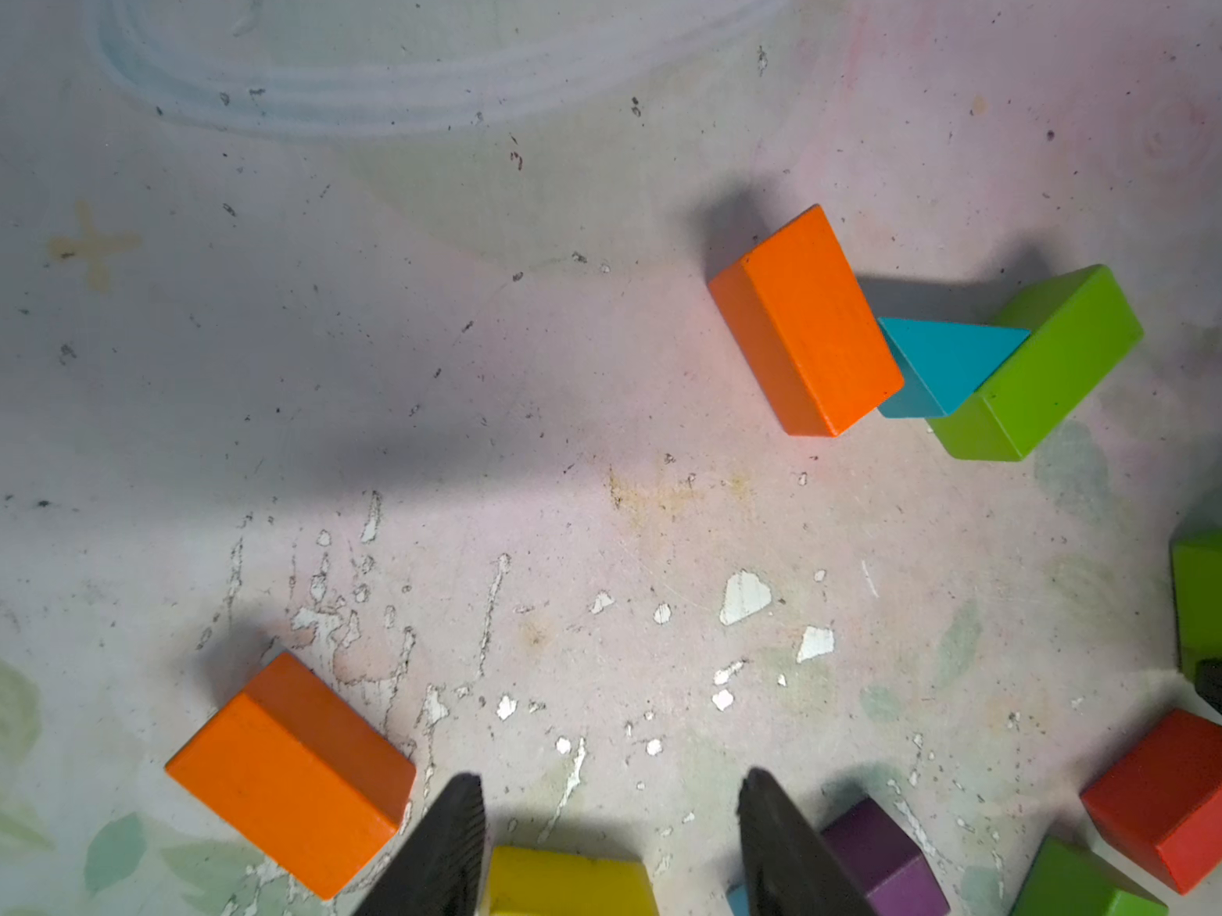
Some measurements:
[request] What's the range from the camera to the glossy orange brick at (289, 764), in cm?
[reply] 14.9 centimeters
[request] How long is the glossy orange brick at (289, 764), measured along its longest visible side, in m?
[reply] 0.059 meters
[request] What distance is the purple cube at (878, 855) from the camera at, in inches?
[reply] 7.5 inches
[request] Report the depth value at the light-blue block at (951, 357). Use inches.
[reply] 6.6 inches
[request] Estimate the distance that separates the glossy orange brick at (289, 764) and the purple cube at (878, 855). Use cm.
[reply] 20.1 centimeters
